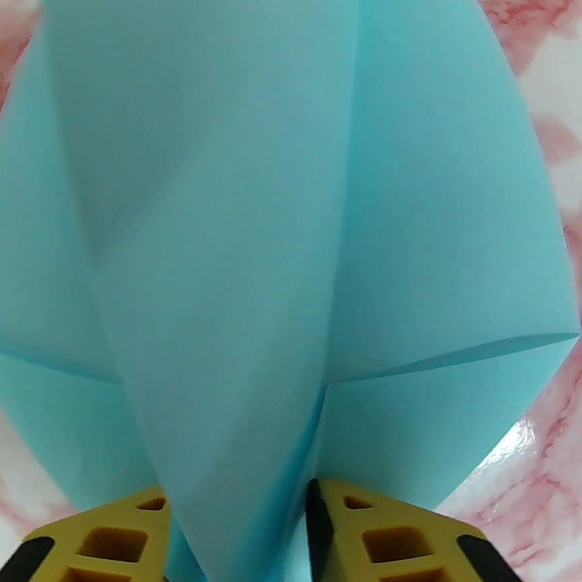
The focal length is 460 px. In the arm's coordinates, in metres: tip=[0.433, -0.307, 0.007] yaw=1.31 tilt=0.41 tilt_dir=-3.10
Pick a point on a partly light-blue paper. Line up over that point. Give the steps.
Partly light-blue paper: pixel (268, 245)
Spot straight below the gripper: (227, 482)
Offset right in the image ≈ 0.009 m
Offset up in the image ≈ 0.051 m
Image right, in the arm's axes = (cos(yaw), sin(yaw)) = (cos(1.31), sin(1.31)) = (0.258, 0.966)
Image up, in the arm's axes = (-sin(yaw), cos(yaw)) = (-0.966, 0.258)
Move = offset right × image right + offset up × image up = 0.009 × (0.258, 0.966) + 0.051 × (-0.966, 0.258) = (-0.047, 0.022) m
Target = tip + move = (0.433, -0.307) + (-0.047, 0.022) = (0.386, -0.285) m
Length of the move = √((-0.047)² + 0.022²) = 0.052 m
Lined up before moving (within 0.02 m)? 0.052 ≥ 0.02, so no
